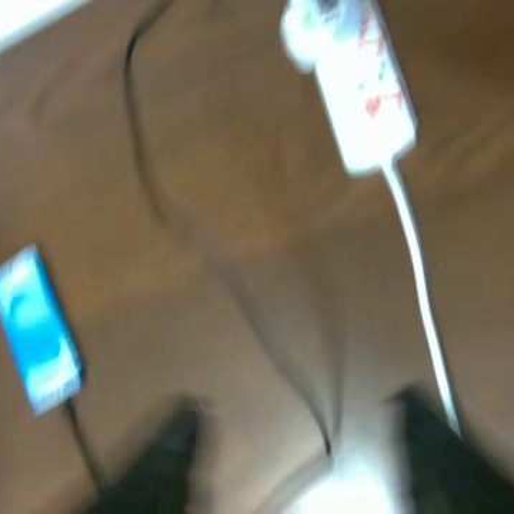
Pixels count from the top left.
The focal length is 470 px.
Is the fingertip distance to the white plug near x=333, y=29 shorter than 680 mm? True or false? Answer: true
